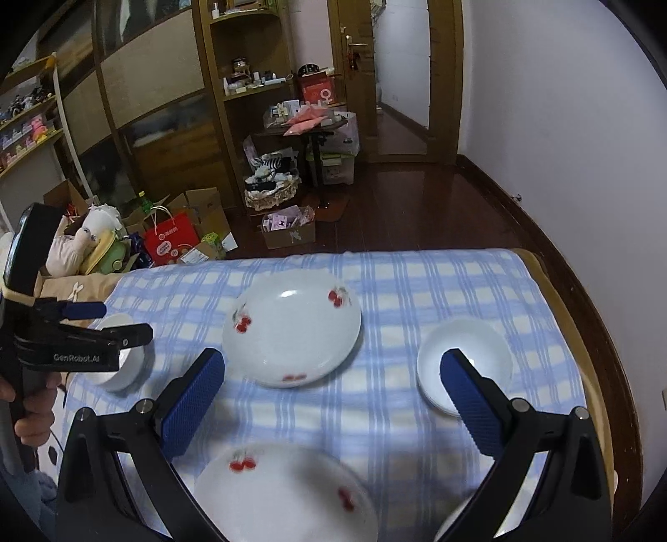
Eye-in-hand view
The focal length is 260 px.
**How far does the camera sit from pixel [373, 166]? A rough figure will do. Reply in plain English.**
About 6 feet from the camera.

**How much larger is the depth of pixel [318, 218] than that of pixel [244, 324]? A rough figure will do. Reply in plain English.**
Around 3 feet deeper.

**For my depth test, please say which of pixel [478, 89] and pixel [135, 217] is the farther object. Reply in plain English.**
That's pixel [478, 89].

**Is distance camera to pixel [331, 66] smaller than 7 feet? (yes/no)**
Yes

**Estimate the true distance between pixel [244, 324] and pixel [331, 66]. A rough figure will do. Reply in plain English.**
Estimated: 5 feet.

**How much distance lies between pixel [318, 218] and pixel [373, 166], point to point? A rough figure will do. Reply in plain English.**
Best guess: 3 feet.

